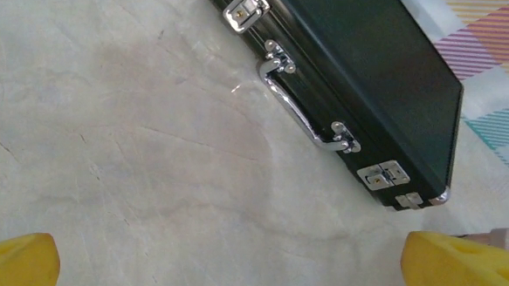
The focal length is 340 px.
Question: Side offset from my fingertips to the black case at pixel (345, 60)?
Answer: 0.099 meters right.

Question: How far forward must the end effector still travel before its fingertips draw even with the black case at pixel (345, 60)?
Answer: 0.210 meters.

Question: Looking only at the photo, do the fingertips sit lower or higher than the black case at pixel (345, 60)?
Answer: Lower.

